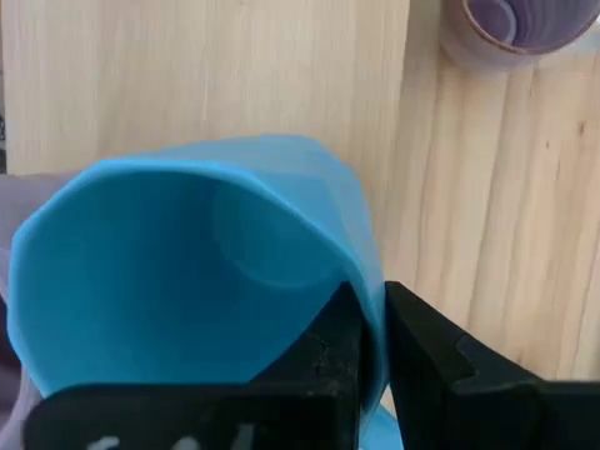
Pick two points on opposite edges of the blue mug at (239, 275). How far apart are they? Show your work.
Real size ≈ 7.9 cm
Edge pixels: (13, 242), (382, 297)
Size in pixels = √((382 - 13)² + (297 - 242)²) = 373 px
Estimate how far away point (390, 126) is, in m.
0.195
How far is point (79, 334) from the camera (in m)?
0.108
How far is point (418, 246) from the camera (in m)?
0.352
